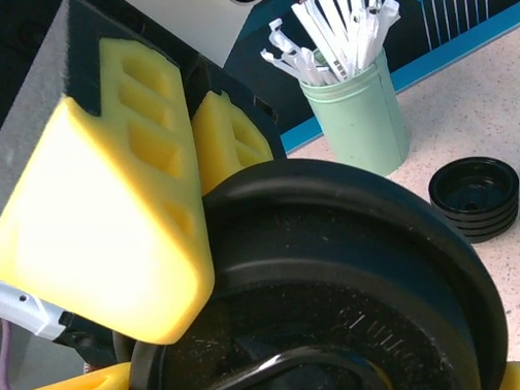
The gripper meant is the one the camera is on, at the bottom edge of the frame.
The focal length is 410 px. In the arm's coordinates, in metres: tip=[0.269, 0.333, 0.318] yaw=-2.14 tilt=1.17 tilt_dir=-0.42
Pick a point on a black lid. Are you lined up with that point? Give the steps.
Black lid: pixel (328, 321)
Where the gripper would land if it went straight down: (324, 383)
Gap right in the image ≈ 0.011 m
Gap up in the image ≈ 0.002 m
Image right, in the arm's axes = (cos(yaw), sin(yaw)) = (cos(-2.14), sin(-2.14)) = (-0.539, -0.842)
Image up, in the arm's axes = (-sin(yaw), cos(yaw)) = (0.842, -0.539)
Move = gap right * image right + gap up * image up = 0.011 * (-0.539, -0.842) + 0.002 * (0.842, -0.539) = (-0.004, -0.010) m
Goal = tip + move = (0.269, 0.333) + (-0.004, -0.010) = (0.265, 0.323) m
Length of the move = sqrt((-0.004)^2 + (-0.010)^2) = 0.011 m
Lined up (within 0.02 m)? 0.011 < 0.02, so yes
